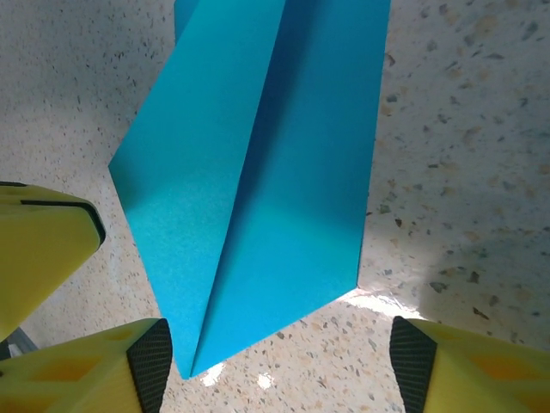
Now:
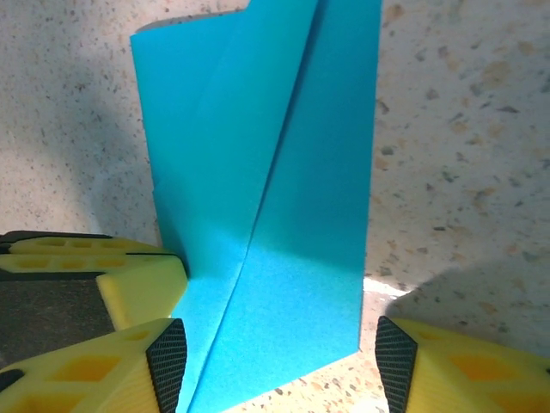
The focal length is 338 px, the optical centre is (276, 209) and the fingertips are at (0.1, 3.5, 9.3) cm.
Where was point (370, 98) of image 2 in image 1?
[380, 53]
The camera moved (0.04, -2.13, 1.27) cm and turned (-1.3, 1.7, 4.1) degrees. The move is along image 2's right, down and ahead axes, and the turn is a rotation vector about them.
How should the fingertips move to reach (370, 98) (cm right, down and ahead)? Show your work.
Same point in image 1: (380, 53)
Lens distortion: small
Corrected for the turn = (380, 53) rotated by (1.3, -1.7, -4.1) degrees = (359, 38)
Disparity in y = 38 - 98 = -60 px
Pixels from centre = 38 - 209 = -171 px
Depth = (focal length * move down - pixels from centre * move ahead) / disparity = (338 * (-2.13) - (-171) * 1.27) / (-60) = (-719.94 - (-217.17)) / (-60) = -502.77 / (-60) = 8.4 cm
Right of the camera = (x - centre x) * depth / focal length = (370 - 276) * 8.4 / 338 = 2.3 cm
Down from the camera = (y - centre y) * depth / focal length = (98 - 209) * 8.4 / 338 = -2.8 cm
From the fingertips = (right, down, depth) - fingertips = (2.3, -2.8, 8.4) - (0.1, 3.5, 9.3) = (2.2, -6.3, -0.9) cm
Would closing now pinch that exact spot? no
